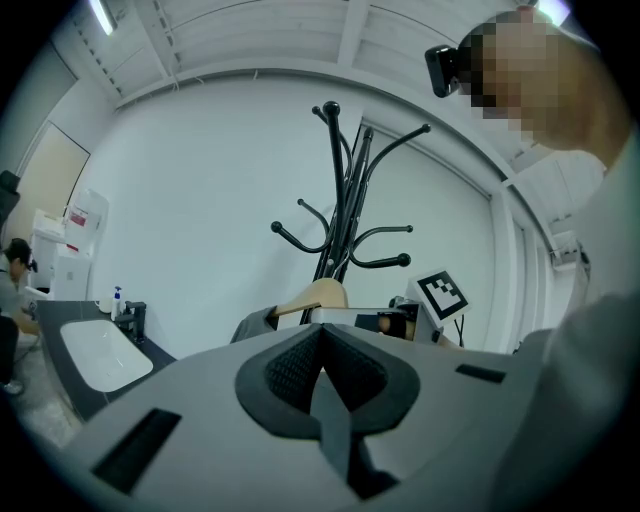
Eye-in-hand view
The distance from the camera to point (357, 213) is 31.6 cm.
The scene depth at point (343, 212) is 27.0 cm.
Of point (432, 340) and point (365, 143), the one with the larger depth is point (365, 143).
Looking through the camera, point (333, 297) is about 20.3 cm away.
